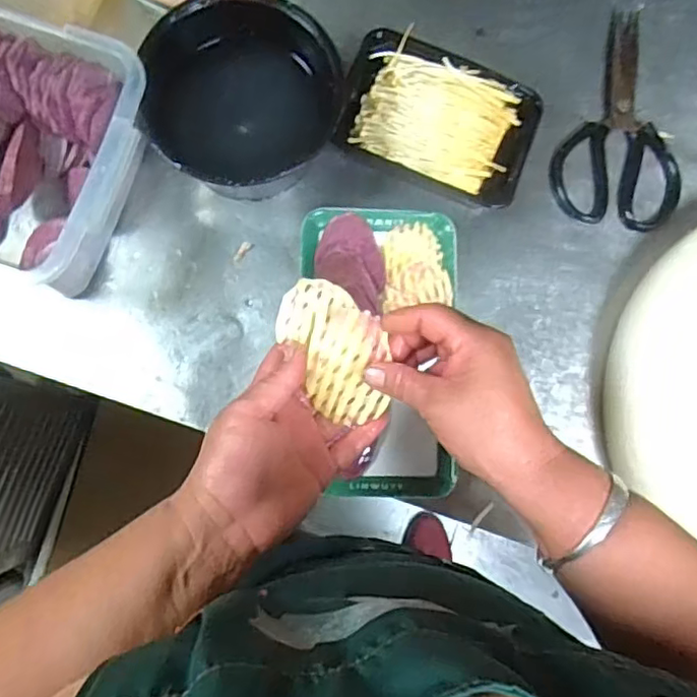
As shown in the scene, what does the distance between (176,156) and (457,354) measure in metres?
0.348

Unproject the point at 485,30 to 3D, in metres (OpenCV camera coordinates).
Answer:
(0.137, -0.318, 0.628)

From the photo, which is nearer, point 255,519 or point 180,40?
point 255,519

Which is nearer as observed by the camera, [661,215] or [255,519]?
[255,519]

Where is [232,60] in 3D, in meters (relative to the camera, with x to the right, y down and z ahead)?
(-0.104, -0.257, 0.560)

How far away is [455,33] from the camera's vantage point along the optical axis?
629 mm

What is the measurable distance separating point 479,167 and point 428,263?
0.331 feet

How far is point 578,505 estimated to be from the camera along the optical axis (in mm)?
337

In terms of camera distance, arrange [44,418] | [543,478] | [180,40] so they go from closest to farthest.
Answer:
1. [543,478]
2. [180,40]
3. [44,418]

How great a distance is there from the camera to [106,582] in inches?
12.81

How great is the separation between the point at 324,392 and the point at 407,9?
0.435 meters

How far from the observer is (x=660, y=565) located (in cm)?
31.9

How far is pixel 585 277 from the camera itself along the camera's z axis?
1.956 feet

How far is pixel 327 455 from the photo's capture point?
1.356 ft

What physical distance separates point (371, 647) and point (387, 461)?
0.318m

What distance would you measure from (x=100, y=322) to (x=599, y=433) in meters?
0.617

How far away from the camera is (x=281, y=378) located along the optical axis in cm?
38.7

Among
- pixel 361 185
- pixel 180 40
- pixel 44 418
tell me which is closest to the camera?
pixel 180 40

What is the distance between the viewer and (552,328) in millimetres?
589

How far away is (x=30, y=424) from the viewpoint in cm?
90.4

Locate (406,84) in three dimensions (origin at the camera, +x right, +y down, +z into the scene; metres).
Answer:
(0.054, -0.244, 0.581)

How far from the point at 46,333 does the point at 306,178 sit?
0.415m

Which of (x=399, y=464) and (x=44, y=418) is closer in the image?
(x=399, y=464)
